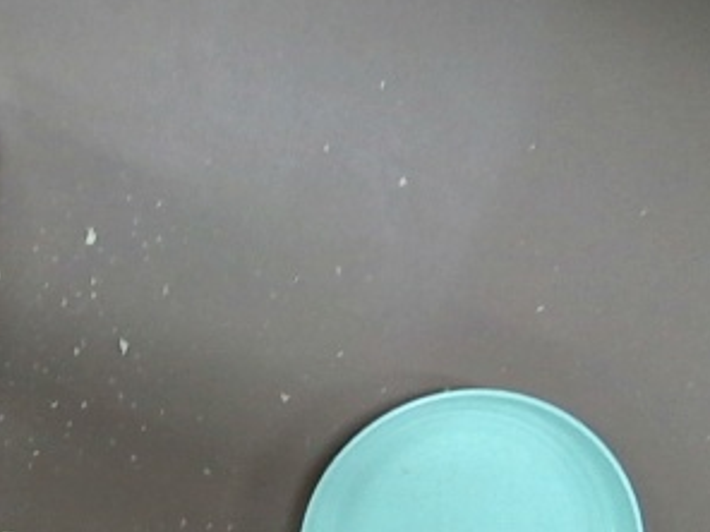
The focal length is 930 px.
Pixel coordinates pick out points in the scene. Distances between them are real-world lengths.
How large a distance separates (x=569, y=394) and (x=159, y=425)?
0.242 meters

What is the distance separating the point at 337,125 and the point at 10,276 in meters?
0.206

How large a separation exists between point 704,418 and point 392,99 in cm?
26.4

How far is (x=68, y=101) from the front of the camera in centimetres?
51.5

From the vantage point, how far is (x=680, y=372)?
1.880 ft

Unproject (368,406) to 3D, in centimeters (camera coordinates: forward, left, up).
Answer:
(54.8, -0.6, -8.2)

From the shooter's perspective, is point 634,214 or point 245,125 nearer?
point 245,125

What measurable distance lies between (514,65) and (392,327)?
0.541ft

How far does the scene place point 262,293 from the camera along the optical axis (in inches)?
21.11

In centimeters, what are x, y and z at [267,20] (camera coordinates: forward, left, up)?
(52.9, 5.1, 13.9)

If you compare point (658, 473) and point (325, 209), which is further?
point (658, 473)

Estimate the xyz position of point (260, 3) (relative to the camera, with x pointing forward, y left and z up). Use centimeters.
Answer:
(52.8, 5.5, 14.8)

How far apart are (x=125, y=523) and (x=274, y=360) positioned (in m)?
0.131

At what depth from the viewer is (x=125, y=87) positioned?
51.9 cm

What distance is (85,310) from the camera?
0.522 m

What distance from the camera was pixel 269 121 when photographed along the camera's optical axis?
20.94 inches

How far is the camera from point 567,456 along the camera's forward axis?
55.4cm

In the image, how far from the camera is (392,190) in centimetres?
54.4

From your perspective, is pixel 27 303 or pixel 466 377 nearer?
pixel 27 303

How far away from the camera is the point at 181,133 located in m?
0.525

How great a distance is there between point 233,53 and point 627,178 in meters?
0.238
